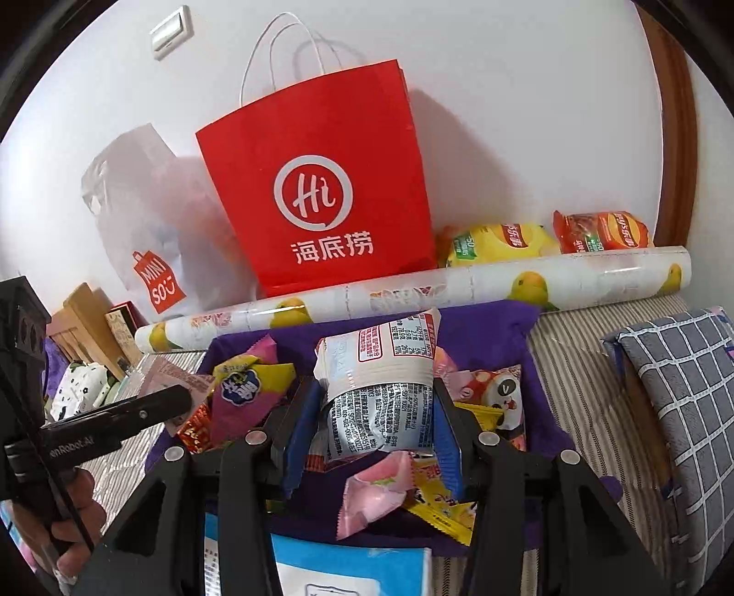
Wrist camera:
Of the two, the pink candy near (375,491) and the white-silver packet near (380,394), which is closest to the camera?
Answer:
The white-silver packet.
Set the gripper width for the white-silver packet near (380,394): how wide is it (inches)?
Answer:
1.7 in.
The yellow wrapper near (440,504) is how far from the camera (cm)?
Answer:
12.1 cm.
